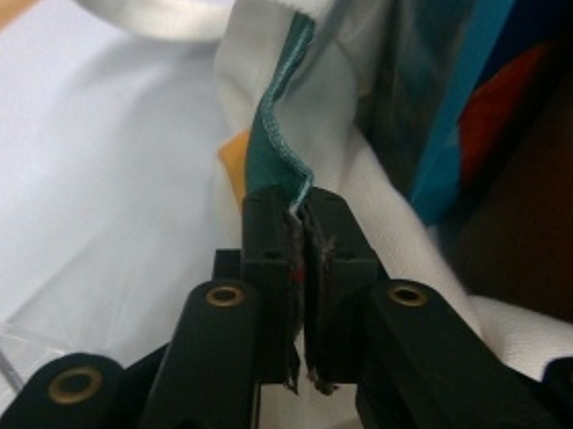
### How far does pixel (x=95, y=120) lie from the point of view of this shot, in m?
Maybe 0.217 m.

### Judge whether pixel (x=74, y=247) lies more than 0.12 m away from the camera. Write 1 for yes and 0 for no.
1

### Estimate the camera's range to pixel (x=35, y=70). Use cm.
It's roughly 23.3 cm from the lens.

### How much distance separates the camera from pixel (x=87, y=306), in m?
Close to 0.179 m.

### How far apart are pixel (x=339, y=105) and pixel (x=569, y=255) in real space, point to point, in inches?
approx 2.3 in

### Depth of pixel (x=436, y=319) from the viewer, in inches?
About 2.6 in.

